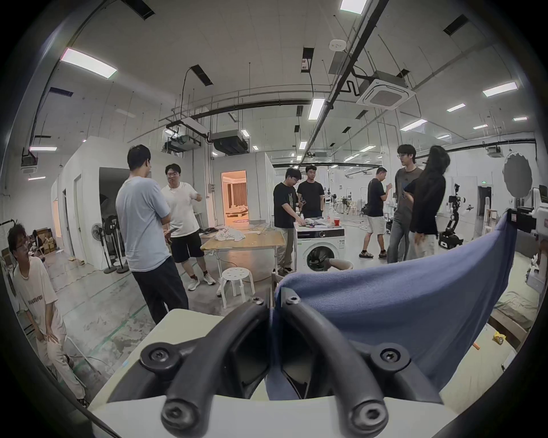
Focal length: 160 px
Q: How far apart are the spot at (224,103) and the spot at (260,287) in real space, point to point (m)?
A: 6.50 m
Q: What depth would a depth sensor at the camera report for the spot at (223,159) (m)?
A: 6.56 m
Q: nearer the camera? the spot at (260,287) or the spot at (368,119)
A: the spot at (260,287)
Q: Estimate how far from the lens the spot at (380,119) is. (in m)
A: 5.27 m
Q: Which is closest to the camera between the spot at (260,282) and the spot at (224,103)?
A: the spot at (260,282)
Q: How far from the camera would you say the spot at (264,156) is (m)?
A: 6.47 m
